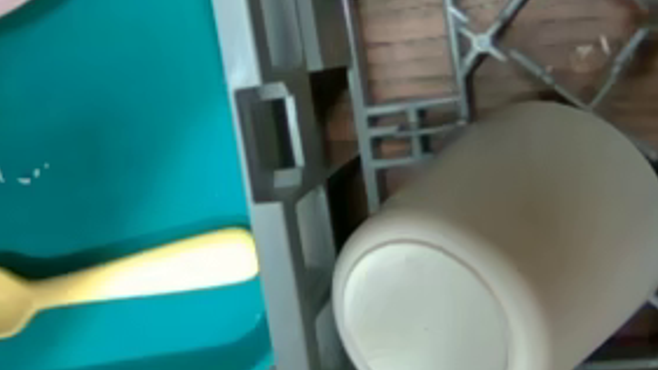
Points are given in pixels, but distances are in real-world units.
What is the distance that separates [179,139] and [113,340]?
3.82 inches

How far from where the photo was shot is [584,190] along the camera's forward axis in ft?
0.648

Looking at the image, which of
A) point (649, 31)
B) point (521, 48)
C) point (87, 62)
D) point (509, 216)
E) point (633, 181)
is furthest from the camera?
point (87, 62)

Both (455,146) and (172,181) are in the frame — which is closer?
(455,146)

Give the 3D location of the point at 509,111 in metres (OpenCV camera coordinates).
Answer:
(0.057, -0.024, 0.246)

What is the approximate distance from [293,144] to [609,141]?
0.300 feet

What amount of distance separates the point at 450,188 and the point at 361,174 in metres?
0.090

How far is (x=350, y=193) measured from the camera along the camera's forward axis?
27.7 centimetres

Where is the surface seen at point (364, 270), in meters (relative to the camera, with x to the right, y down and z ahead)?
(0.008, 0.020, 0.185)

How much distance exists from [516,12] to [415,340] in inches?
5.26

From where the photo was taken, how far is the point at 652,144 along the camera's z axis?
0.859 ft

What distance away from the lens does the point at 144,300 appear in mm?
321

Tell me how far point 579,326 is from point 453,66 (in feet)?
0.387

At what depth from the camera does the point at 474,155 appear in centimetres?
20.8

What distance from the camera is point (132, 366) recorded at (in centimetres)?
32.6

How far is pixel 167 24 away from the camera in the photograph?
292 millimetres

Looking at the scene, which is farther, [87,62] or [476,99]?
[87,62]

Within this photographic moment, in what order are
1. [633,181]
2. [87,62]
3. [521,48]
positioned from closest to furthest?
1. [633,181]
2. [521,48]
3. [87,62]

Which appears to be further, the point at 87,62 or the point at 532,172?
the point at 87,62

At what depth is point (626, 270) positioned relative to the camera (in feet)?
0.649

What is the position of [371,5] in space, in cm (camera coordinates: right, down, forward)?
(1.5, -6.5, 27.4)

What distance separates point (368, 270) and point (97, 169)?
0.169 meters

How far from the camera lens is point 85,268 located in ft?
1.059
